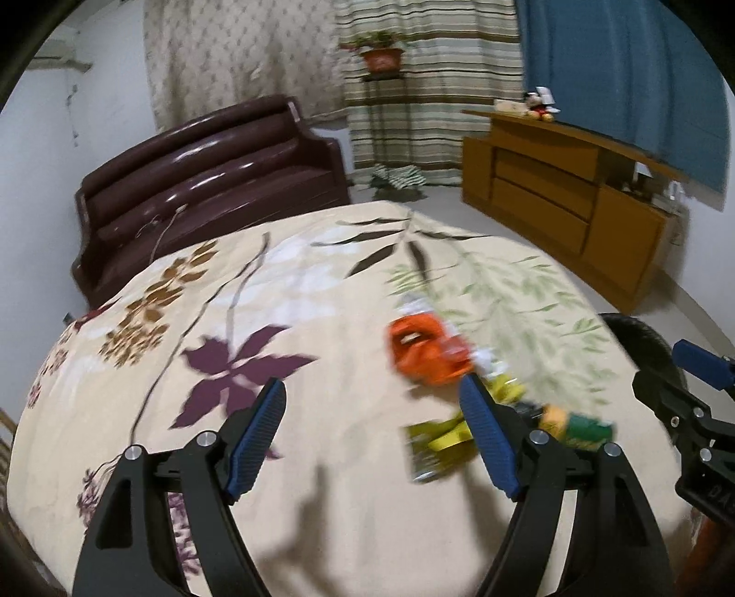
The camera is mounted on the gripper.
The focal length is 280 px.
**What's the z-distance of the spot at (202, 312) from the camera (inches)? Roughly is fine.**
10 in.

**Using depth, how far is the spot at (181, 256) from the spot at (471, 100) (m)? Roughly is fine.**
2.09 m.

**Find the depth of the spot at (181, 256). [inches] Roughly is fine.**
17 in.

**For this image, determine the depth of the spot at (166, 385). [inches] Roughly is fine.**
8 in.

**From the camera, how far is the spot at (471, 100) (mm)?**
1534 mm.

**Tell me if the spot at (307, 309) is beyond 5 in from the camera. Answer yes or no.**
Yes.

